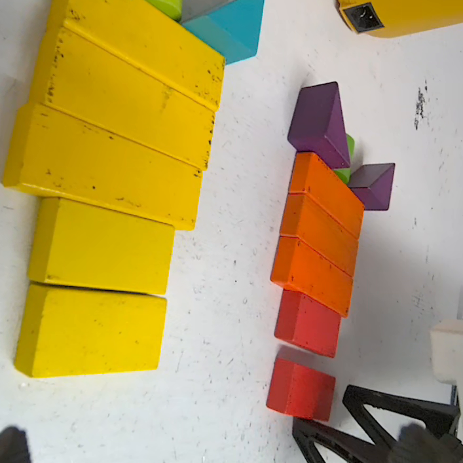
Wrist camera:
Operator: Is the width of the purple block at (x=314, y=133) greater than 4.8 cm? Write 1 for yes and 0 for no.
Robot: 0
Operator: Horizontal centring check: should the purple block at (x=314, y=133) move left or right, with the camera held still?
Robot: left
